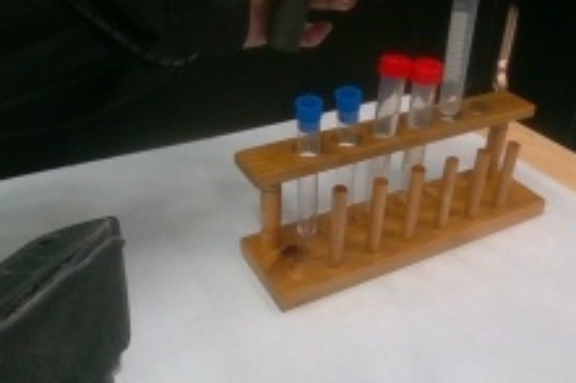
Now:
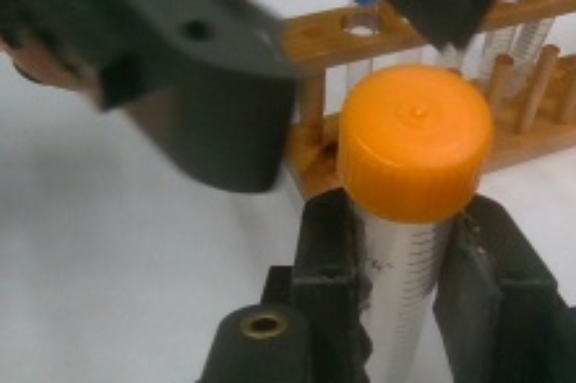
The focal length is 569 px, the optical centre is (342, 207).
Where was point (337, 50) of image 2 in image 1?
[289, 168]
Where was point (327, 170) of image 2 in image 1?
[287, 267]
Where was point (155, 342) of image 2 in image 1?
out of view
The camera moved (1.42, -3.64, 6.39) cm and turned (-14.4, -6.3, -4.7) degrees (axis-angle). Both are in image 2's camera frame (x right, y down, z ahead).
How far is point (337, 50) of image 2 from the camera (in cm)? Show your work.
Match in image 1: (289, 168)
Lens distortion: small
With the camera's turn undone = (289, 168) rotated by (14.4, 6.3, 4.7) degrees = (360, 17)
Disparity in y = 17 - 50 = -33 px
Pixels from centre = 17 - 207 = -190 px
Depth = (focal length * move down - pixels from centre * move ahead) / disparity = (569 * (-3.64) - (-190) * 6.39) / (-33) = (-2071.16 - (-1214.1)) / (-33) = -857.06 / (-33) = 26.0 cm
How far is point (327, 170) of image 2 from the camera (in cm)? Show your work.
Match in image 1: (287, 267)
Lens distortion: small
With the camera's turn undone = (287, 267) rotated by (14.4, 6.3, 4.7) degrees = (351, 121)
Disparity in y = 121 - 170 = -49 px
Pixels from centre = 121 - 207 = -86 px
Depth = (focal length * move down - pixels from centre * move ahead) / disparity = (569 * (-3.64) - (-86) * 6.39) / (-49) = (-2071.16 - (-549.54)) / (-49) = -1521.62 / (-49) = 31.1 cm
